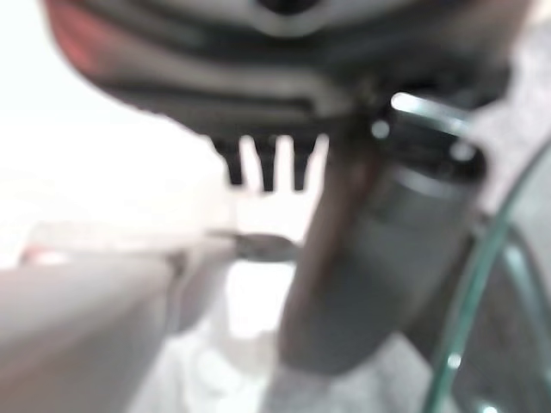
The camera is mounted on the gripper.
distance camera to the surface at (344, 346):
8 cm
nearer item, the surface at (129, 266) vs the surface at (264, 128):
the surface at (264, 128)
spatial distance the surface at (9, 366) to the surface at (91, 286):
5 cm
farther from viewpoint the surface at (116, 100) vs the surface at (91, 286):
the surface at (91, 286)
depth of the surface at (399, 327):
7 cm
